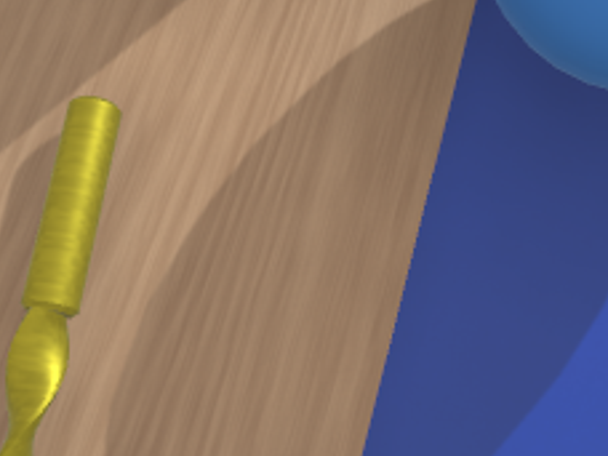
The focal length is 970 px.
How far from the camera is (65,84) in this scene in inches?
6.51

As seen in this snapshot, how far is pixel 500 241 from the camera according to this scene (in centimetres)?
16.0

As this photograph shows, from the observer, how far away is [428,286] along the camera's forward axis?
0.516 feet

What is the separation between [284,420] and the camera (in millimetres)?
150

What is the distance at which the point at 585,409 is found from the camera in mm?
152

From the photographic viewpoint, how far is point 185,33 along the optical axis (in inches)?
6.64
